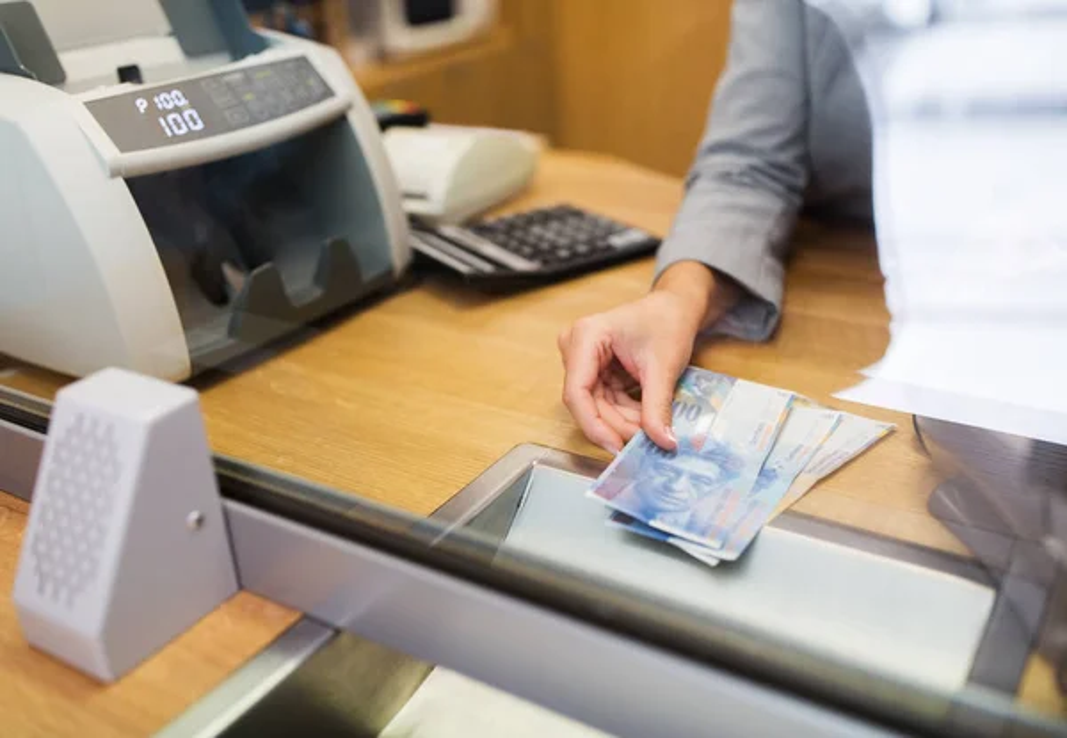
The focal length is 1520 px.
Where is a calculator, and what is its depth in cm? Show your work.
Pixel: (530, 246)
Edge pixels: (415, 249), (658, 240)
Apparent span = √((658 − 415)² + (249 − 240)²) = 243 px
Physical span ≈ 18.5 cm
Depth = focal length × physical span ÷ apparent span = 1520 × 18.5 ÷ 243 = 115.7 cm
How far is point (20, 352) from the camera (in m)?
0.95
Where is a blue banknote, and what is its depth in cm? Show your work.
Pixel: (697, 468)
Edge pixels: (625, 513), (794, 395)
Apparent span = √((794 − 625)² + (513 − 395)²) = 206 px
Physical span ≈ 11.4 cm
Depth = focal length × physical span ÷ apparent span = 1520 × 11.4 ÷ 206 = 84.1 cm
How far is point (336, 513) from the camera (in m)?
0.79
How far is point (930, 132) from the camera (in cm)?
99.4
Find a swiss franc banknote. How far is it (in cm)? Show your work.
Pixel: (762, 493)
Edge pixels: (683, 550), (842, 413)
Apparent span = √((842 − 683)² + (550 − 413)²) = 210 px
Physical span ≈ 11.5 cm
Depth = focal length × physical span ÷ apparent span = 1520 × 11.5 ÷ 210 = 83.2 cm
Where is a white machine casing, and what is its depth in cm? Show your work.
Pixel: (121, 527)
Edge pixels: (100, 680), (143, 377)
Apparent span = √((143 − 100)² + (680 − 377)²) = 306 px
Physical span ≈ 15.2 cm
Depth = focal length × physical span ÷ apparent span = 1520 × 15.2 ÷ 306 = 75.5 cm
